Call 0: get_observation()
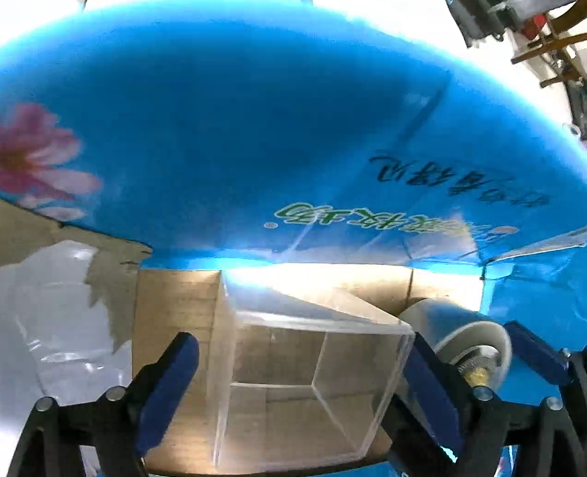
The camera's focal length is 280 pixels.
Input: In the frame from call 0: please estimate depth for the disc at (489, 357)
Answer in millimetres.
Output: Approx. 108 mm.
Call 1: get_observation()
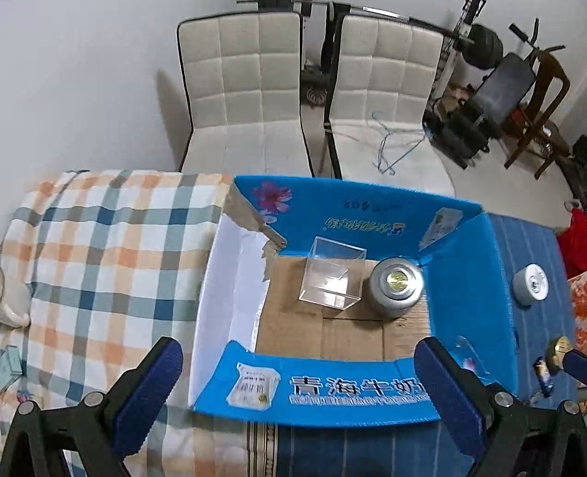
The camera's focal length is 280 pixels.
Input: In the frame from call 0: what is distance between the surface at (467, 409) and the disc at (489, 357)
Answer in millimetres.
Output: Approx. 66 mm.
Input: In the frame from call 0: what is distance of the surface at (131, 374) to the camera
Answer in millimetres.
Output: Approx. 146 mm.
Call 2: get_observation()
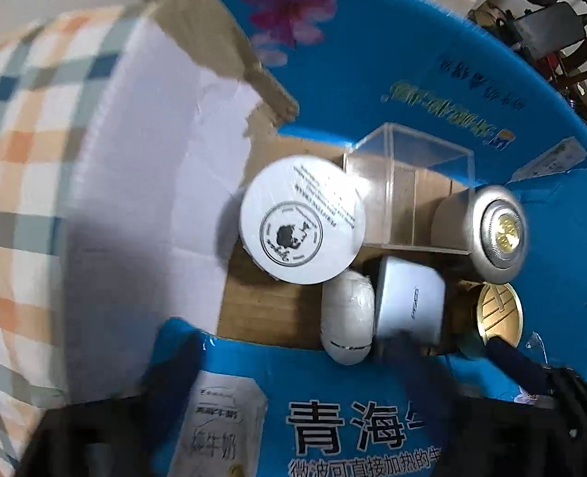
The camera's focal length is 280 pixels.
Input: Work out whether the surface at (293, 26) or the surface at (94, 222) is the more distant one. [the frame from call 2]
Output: The surface at (293, 26).
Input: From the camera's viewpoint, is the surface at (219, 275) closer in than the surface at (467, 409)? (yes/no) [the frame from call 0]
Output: No.
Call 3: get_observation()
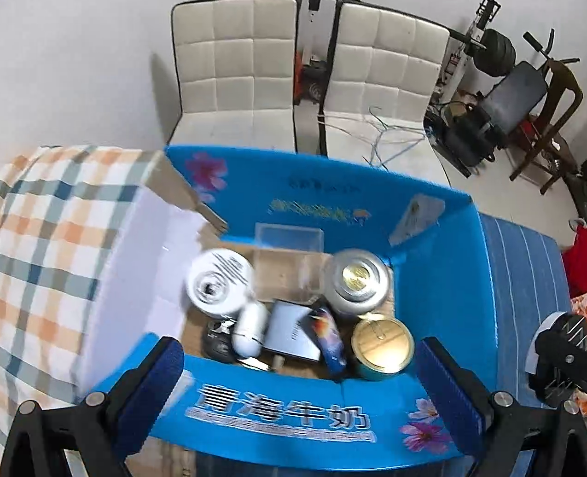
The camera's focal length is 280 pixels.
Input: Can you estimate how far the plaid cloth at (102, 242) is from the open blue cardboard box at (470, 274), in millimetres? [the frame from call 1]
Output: Approx. 550 mm.
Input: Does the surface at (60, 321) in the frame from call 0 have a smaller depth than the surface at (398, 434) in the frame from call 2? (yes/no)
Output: Yes.
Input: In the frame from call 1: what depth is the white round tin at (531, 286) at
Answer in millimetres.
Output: Approx. 352 mm.
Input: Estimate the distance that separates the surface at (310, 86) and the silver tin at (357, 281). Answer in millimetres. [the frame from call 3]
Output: Approx. 1640 mm.
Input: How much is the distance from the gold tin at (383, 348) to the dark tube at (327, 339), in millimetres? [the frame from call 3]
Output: Approx. 56 mm.
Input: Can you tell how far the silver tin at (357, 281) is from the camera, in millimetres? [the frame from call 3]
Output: Approx. 263 mm.
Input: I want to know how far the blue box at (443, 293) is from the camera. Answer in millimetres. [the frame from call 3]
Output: Approx. 259 mm.
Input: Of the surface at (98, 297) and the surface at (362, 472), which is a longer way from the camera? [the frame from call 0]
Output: The surface at (362, 472).
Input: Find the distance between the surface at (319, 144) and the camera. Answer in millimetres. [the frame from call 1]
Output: Approx. 1075 mm.
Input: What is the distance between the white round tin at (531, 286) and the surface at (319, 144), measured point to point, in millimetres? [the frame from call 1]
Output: Approx. 903 mm.
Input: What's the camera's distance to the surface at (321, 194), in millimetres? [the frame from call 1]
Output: Approx. 331 mm.
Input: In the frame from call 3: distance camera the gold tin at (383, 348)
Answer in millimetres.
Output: Approx. 250 mm.
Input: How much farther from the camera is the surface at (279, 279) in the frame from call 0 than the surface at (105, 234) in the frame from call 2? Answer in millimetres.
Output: 72 mm.
